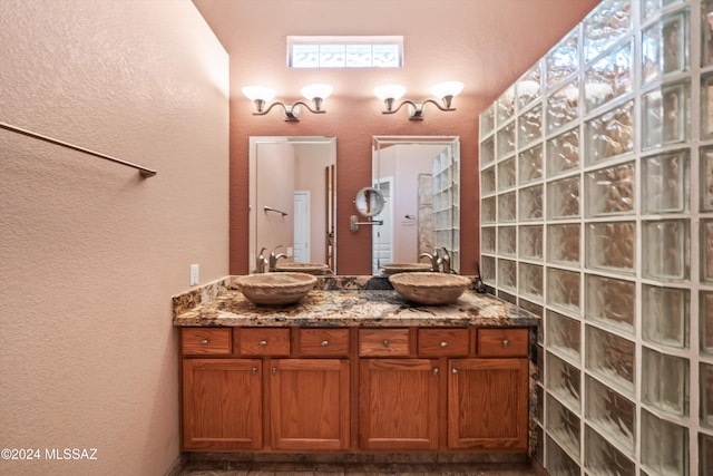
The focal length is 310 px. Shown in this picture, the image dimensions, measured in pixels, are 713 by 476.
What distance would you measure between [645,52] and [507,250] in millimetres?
1172

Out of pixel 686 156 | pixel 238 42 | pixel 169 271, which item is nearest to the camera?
pixel 686 156

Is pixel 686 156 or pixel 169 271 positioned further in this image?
pixel 169 271

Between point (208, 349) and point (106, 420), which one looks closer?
point (106, 420)

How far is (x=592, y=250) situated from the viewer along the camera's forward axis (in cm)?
125

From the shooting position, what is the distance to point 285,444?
164 cm

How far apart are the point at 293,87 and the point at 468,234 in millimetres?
1705

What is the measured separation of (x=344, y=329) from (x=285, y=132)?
59.9 inches

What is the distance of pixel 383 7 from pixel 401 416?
271 cm

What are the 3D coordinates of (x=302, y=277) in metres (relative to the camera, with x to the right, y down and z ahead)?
(-0.37, 0.27, 2.13)

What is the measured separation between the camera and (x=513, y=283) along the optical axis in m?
1.88

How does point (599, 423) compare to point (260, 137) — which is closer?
point (599, 423)

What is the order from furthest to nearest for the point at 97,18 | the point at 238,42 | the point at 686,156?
the point at 238,42
the point at 97,18
the point at 686,156

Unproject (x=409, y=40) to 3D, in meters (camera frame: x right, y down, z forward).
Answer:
(0.39, -1.45, 2.29)

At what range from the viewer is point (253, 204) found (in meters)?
2.35

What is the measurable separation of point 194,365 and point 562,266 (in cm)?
188

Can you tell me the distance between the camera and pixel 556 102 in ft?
4.78

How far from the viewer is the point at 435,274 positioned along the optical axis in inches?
83.9

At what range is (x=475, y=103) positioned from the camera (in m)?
2.31

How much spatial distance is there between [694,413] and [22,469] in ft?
6.27

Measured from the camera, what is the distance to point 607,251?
46.2 inches

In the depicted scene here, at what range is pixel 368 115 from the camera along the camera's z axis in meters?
2.33

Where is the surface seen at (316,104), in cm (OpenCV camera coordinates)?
(-28, -96, 224)
